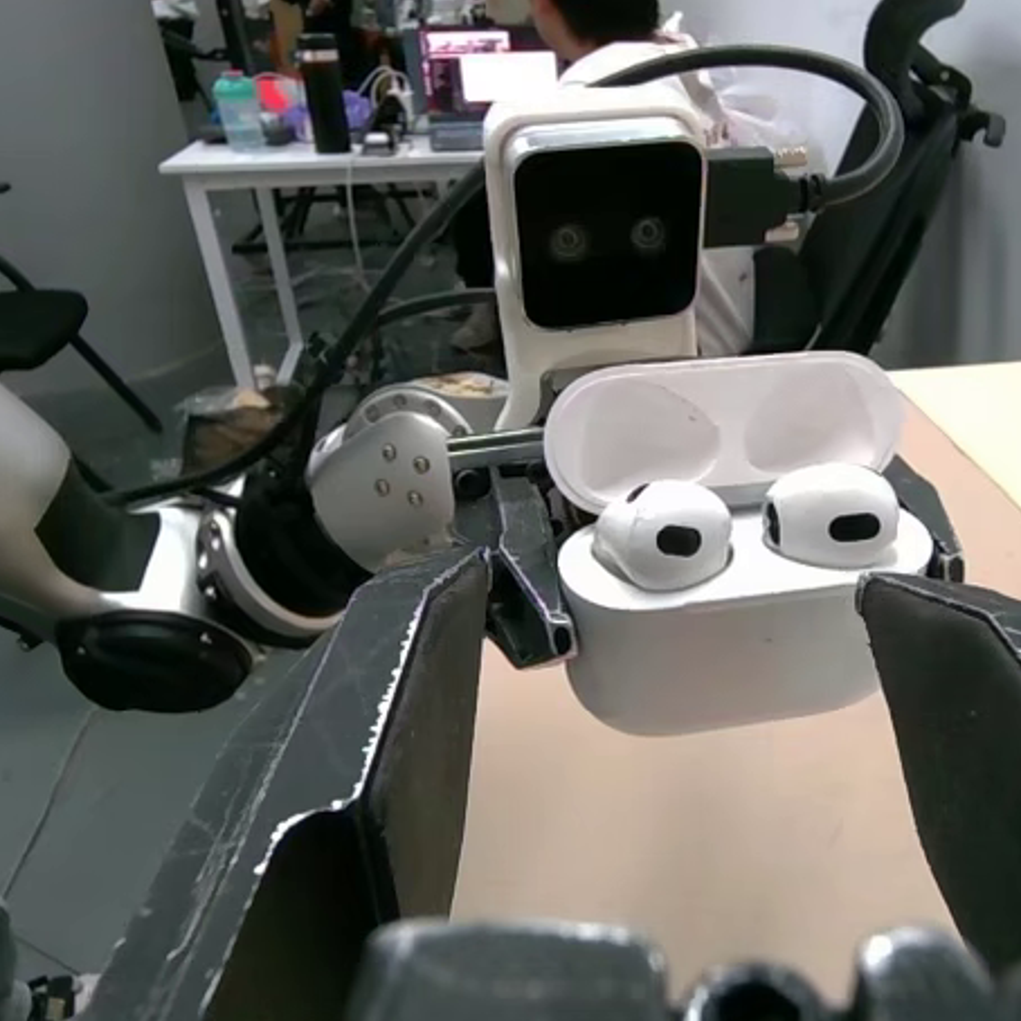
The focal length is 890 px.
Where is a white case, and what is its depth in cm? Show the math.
Position in the image: (756, 644)
Edge pixels: (719, 361), (746, 722)
Span in pixels = sqrt((746 - 719)^2 + (722 - 361)^2) = 362 px
Actual span ≈ 5.5 cm
Depth = focal length * actual span / span in pixels = 890 * 5.5 / 362 = 13.5 cm
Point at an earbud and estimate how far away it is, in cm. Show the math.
Position in the image: (662, 540)
Edge pixels: (597, 536), (729, 536)
Span in pixels = 729 - 597 = 132 px
Actual span ≈ 1.8 cm
Depth = focal length * actual span / span in pixels = 890 * 1.8 / 132 = 12.1 cm
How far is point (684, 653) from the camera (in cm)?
12.4
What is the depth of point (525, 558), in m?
0.135
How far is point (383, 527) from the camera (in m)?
0.289
